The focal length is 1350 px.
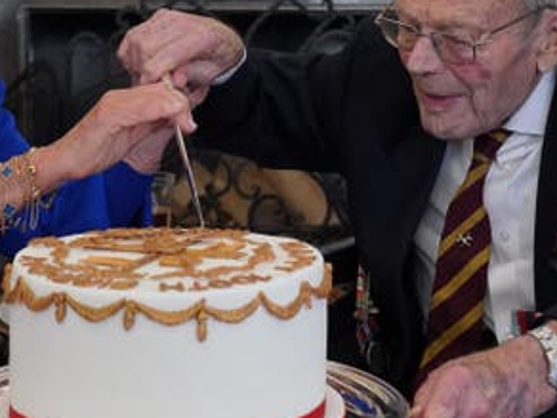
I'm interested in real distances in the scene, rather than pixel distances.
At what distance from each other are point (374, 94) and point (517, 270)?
0.34m

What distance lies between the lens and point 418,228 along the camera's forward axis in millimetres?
1904

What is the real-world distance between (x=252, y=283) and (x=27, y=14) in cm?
300

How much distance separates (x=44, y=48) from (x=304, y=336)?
10.1 feet

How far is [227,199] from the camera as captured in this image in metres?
3.69

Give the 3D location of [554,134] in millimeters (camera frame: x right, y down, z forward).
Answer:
(367, -99, 1807)

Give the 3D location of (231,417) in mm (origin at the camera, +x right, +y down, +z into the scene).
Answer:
(-41, 182, 1185)

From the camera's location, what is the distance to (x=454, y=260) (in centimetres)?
183

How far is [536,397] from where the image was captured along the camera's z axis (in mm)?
1438

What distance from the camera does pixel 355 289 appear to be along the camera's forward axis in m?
2.05

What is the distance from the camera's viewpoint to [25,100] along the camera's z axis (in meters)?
3.98

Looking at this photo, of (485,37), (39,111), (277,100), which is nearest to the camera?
(485,37)

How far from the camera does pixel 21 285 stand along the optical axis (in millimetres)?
1213

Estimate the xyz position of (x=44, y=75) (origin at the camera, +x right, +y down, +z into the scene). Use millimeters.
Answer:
(-694, -397, 3962)

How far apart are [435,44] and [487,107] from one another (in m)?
0.12

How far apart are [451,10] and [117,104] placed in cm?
48

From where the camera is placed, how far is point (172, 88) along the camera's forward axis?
66.5 inches

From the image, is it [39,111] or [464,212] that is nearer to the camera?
[464,212]

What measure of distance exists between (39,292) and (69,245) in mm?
152

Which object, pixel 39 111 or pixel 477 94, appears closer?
pixel 477 94

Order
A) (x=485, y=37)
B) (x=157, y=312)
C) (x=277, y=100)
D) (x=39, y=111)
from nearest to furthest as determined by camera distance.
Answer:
(x=157, y=312) < (x=485, y=37) < (x=277, y=100) < (x=39, y=111)

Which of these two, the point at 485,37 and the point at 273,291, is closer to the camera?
the point at 273,291

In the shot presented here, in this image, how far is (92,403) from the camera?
3.86ft
